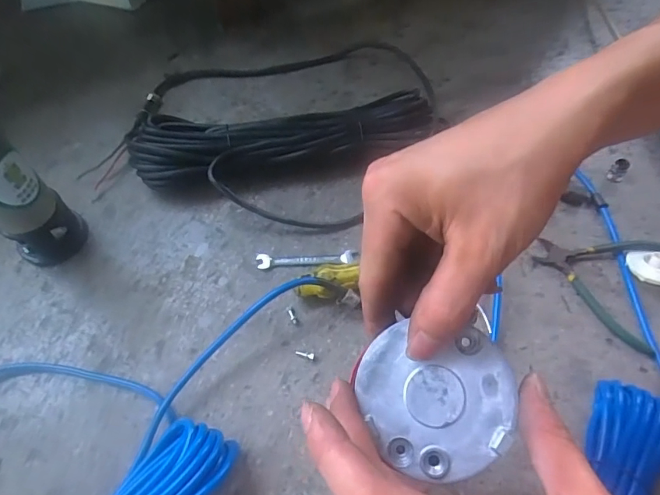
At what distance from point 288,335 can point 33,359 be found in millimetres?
260

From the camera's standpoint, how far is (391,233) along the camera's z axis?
0.682 feet

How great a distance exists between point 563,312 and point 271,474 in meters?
0.34

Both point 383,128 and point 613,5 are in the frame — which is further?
point 613,5

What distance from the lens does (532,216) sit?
0.626 feet

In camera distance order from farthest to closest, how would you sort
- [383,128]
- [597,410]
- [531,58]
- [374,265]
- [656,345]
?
[531,58], [383,128], [656,345], [597,410], [374,265]

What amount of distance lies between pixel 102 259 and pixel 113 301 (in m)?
0.06

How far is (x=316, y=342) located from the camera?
471 millimetres

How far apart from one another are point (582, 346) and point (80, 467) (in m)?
0.49

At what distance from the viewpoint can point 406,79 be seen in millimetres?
644

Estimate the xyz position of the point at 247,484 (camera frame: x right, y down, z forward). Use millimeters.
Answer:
(-72, 209, 405)

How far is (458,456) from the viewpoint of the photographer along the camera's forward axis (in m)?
0.21

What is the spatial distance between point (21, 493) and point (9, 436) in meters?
0.06

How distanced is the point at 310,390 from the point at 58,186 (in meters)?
0.41

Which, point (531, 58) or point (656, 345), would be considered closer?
point (656, 345)

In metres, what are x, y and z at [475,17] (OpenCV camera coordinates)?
(0.247, -0.391, 0.781)

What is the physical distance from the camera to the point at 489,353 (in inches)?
8.62

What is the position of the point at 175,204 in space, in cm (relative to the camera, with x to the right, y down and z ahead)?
(-19.0, -5.3, 56.5)

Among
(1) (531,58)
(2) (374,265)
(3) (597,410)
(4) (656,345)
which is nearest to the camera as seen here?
(2) (374,265)

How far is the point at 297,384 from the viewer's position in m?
0.45

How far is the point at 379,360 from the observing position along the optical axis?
225 mm

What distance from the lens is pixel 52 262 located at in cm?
52.5

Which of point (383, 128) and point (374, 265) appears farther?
point (383, 128)
